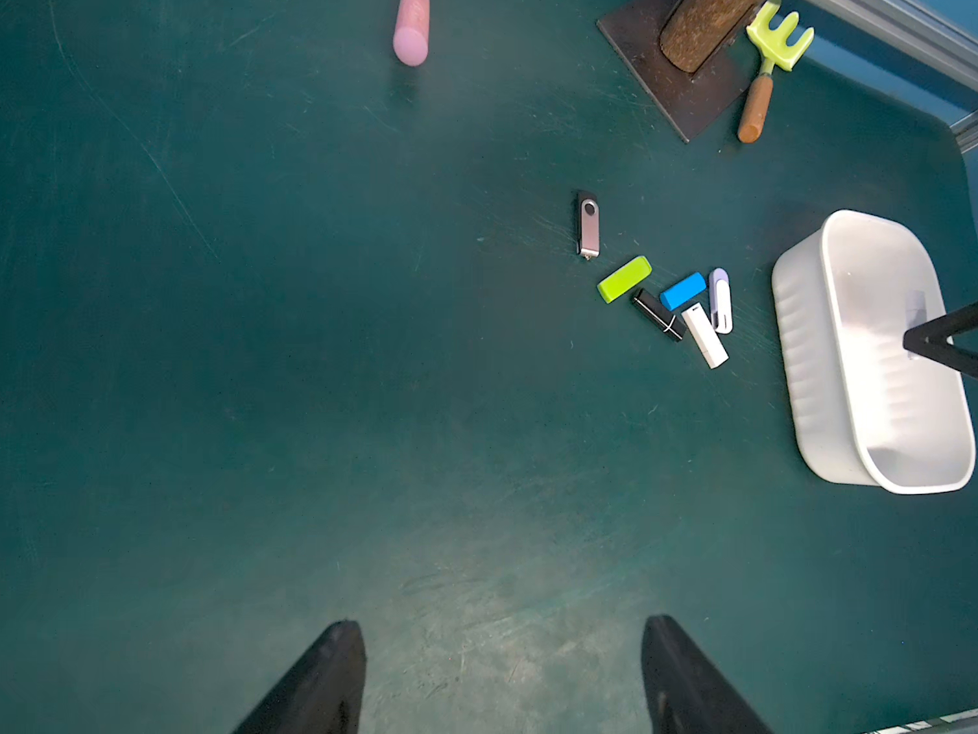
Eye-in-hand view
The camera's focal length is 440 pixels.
Looking through the gripper camera, what's the vertical distance between the gripper's aim line and the dark grey flash drive at [589, 213] (cm)? Answer in a sentence.
Answer:
The vertical component of the dark grey flash drive at [589, 213]'s offset from the gripper axis, in the wrist image, is 2.4cm up.
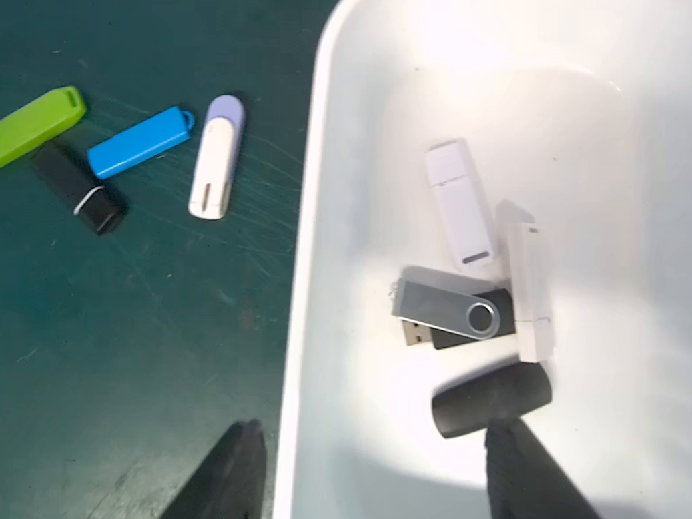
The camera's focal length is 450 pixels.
Looking through the gripper camera, what's the vertical distance between the gripper's aim line and the blue drive at [154, 136] (cm)? Answer in a sentence.
Answer:
The vertical component of the blue drive at [154, 136]'s offset from the gripper axis, in the wrist image, is 1.2cm up.
